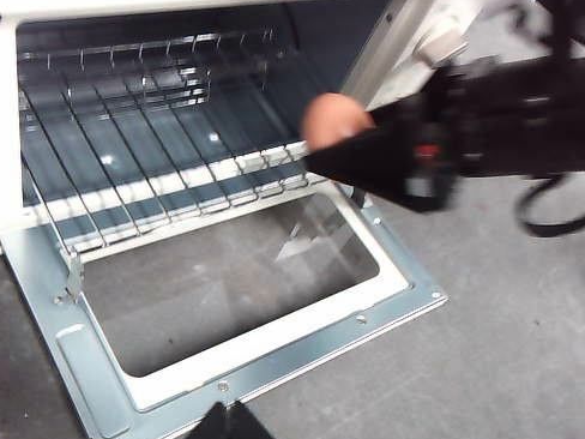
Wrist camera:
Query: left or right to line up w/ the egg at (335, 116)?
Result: right
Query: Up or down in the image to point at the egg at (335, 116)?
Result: up
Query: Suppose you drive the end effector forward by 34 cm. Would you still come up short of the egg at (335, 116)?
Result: No.
